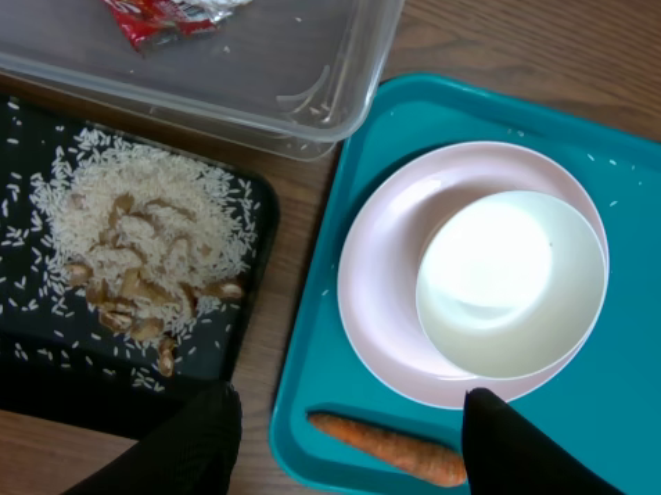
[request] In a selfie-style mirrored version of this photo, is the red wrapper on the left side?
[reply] No.
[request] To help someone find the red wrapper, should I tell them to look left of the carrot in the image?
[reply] Yes.
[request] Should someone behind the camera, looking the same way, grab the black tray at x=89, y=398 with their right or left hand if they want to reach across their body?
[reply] Right.
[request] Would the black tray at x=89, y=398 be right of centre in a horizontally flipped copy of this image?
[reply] Yes.
